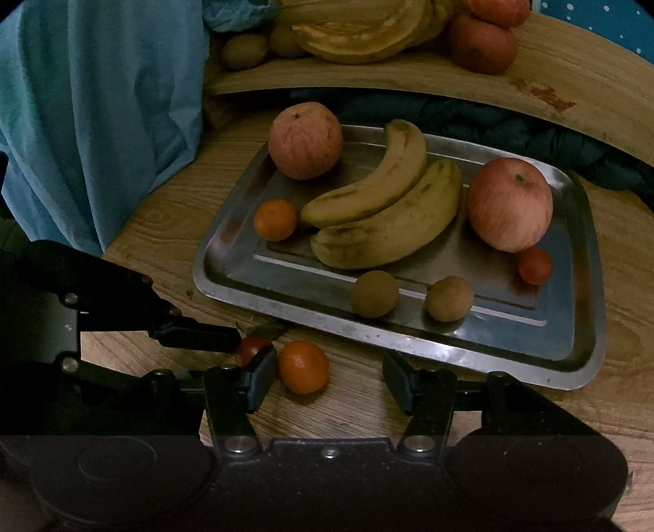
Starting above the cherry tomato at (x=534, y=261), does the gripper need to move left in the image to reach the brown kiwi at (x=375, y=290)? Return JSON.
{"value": "yes"}
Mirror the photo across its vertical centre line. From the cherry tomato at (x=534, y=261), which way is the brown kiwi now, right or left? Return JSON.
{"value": "right"}
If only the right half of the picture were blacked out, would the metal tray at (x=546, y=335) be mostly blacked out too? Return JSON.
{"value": "yes"}
